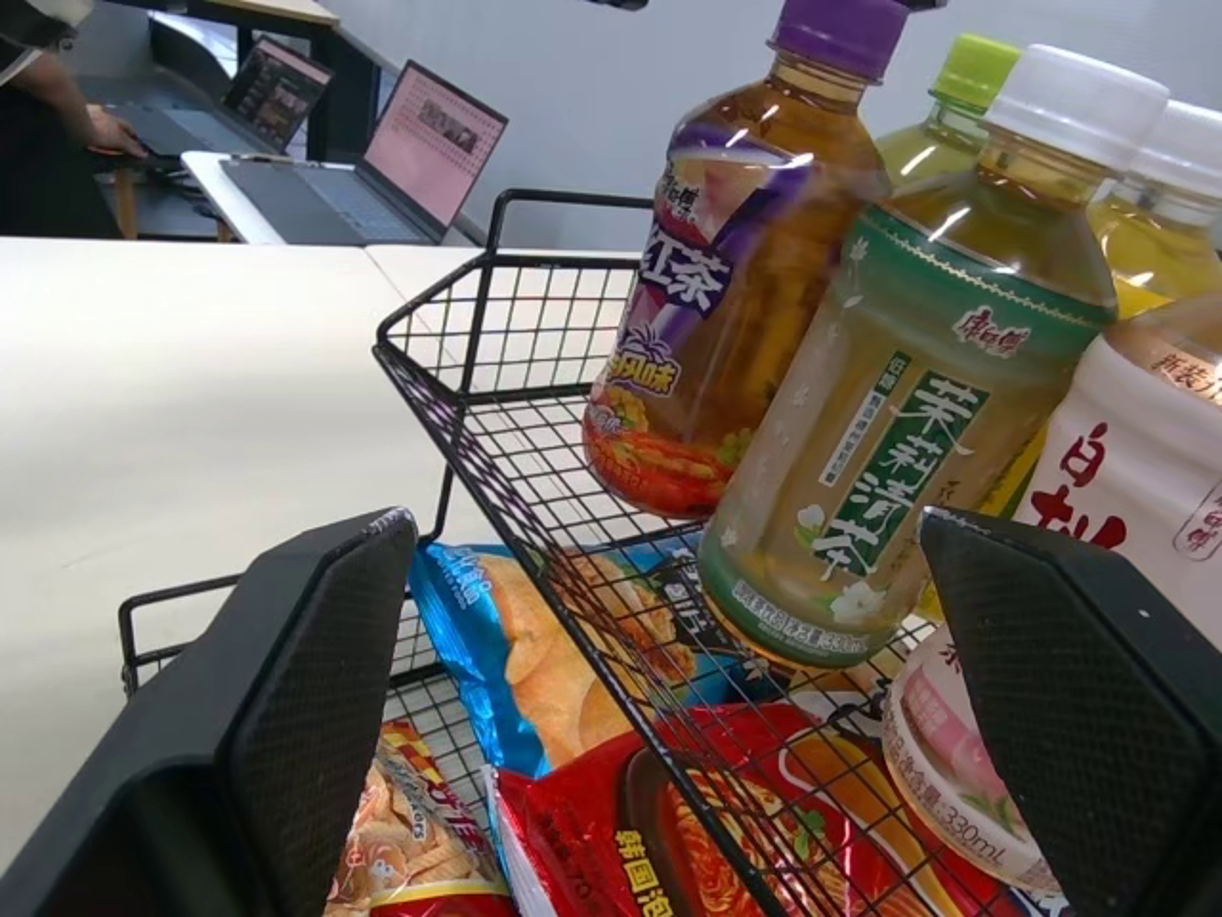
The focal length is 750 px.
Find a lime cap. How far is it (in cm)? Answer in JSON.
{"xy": [978, 65], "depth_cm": 20.9}
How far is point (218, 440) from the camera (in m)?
0.428
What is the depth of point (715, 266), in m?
0.196
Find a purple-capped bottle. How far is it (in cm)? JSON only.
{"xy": [774, 167], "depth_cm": 18.1}
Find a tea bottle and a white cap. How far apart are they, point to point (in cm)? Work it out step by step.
Tea bottle: at (969, 297), depth ≈ 14.9 cm
White cap: at (1075, 104), depth ≈ 14.5 cm
Offset in the image plane ≈ 4.2 cm
Depth offset = 14.9 - 14.5 = 0.4 cm
Straight-line distance = sqrt(offset in the image plane^2 + depth offset^2) = sqrt(4.2^2 + 0.4^2) = 4.2 cm
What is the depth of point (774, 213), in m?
0.185
